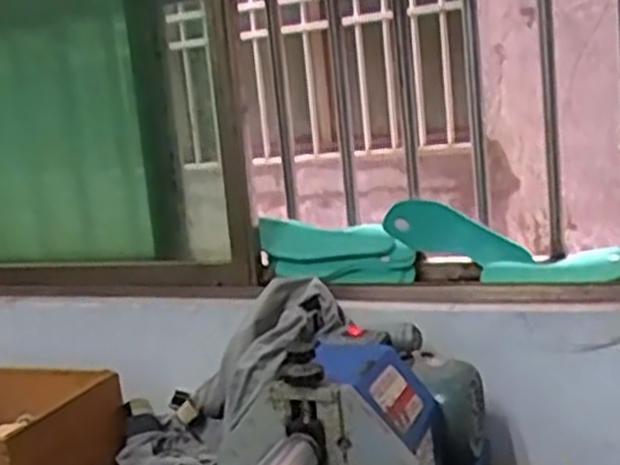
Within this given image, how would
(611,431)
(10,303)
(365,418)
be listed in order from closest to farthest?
(365,418) → (611,431) → (10,303)

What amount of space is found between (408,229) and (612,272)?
31.3 cm

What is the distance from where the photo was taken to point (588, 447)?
1.132 meters

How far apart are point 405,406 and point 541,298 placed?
0.330 meters

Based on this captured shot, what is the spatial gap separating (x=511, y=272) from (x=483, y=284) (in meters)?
0.065

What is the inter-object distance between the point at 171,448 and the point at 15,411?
26.4 centimetres

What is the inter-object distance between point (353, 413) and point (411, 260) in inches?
20.56

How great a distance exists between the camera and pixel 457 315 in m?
1.175

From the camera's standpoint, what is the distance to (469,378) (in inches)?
42.02

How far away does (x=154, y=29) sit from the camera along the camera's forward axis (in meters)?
1.408

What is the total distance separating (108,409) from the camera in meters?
1.257

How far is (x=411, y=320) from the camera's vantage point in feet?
3.780

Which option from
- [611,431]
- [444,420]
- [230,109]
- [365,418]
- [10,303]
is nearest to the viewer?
[365,418]

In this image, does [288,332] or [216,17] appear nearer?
[288,332]

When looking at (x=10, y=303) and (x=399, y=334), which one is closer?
(x=399, y=334)

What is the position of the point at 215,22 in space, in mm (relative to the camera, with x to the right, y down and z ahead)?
(-147, -326, 1296)

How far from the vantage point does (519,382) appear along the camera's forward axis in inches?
45.54

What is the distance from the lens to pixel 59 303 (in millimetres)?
1442

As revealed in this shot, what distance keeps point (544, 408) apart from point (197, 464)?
1.601 ft

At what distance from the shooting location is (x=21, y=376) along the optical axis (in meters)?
1.322

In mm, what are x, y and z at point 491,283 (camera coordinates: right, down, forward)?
(269, 76, 1248)

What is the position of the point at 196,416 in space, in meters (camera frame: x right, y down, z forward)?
(-0.168, 0.271, 1.229)

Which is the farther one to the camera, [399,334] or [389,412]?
[399,334]
